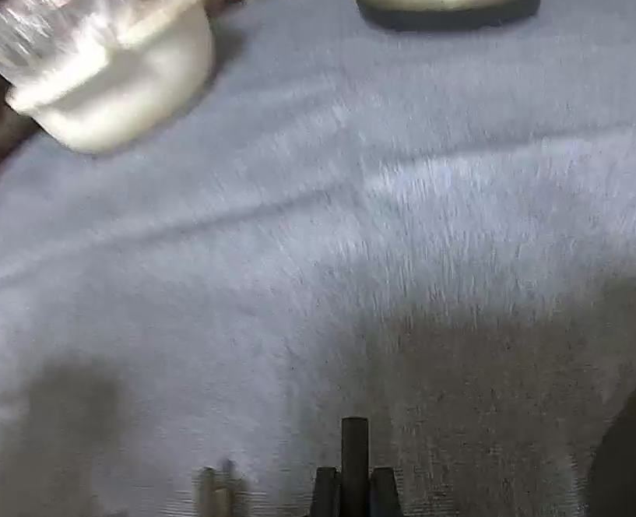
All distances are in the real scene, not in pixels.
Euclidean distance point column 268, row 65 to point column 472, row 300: 10.8 inches
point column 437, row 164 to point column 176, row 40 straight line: 8.5 inches
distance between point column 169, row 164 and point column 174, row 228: 2.8 inches
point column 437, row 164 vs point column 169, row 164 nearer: point column 437, row 164
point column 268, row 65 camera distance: 14.4 inches
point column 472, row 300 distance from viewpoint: 7.0 inches
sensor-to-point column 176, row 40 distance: 12.4 inches
